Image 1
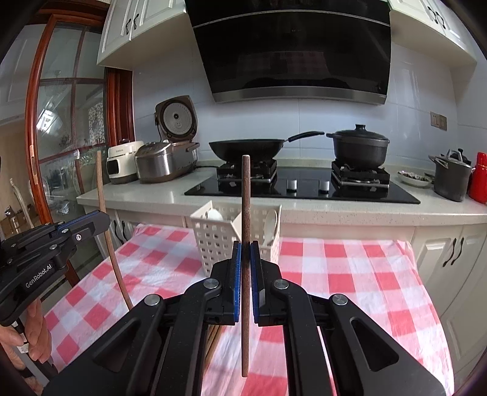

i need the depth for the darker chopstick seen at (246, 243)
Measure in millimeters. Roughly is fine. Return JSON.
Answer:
{"estimate_mm": 120}
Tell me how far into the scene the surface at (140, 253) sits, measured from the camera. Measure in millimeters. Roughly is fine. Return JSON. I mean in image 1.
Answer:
{"estimate_mm": 463}
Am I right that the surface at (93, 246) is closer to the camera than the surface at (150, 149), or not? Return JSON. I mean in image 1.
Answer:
{"estimate": false}
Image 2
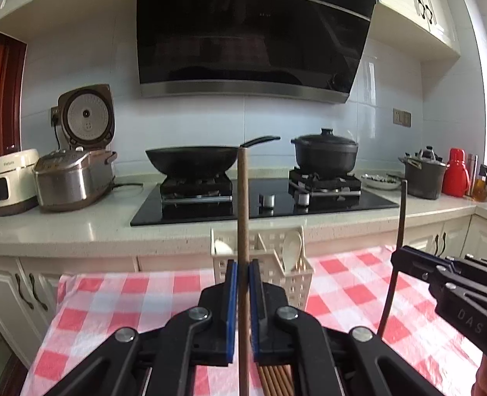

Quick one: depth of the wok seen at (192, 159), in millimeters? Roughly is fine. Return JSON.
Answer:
{"estimate_mm": 638}
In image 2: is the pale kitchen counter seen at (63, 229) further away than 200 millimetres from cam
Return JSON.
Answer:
{"estimate": true}
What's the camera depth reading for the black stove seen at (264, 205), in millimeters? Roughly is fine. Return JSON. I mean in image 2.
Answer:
{"estimate_mm": 620}
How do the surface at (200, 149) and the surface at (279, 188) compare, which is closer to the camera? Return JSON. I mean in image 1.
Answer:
{"estimate": "surface at (279, 188)"}
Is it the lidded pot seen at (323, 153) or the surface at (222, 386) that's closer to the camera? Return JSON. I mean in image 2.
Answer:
{"estimate": "surface at (222, 386)"}
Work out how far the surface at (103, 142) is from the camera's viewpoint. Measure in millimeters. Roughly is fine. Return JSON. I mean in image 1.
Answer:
{"estimate_mm": 1085}
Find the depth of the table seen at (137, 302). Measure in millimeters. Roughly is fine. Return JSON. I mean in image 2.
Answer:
{"estimate_mm": 396}
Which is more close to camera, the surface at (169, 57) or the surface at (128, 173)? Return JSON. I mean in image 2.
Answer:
{"estimate": "surface at (169, 57)"}
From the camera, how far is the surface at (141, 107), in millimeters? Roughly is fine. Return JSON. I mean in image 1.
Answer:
{"estimate_mm": 1115}
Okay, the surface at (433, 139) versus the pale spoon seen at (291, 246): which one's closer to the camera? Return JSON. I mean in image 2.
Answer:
{"estimate": "pale spoon seen at (291, 246)"}
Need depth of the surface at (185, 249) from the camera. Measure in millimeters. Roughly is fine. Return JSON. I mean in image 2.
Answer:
{"estimate_mm": 479}
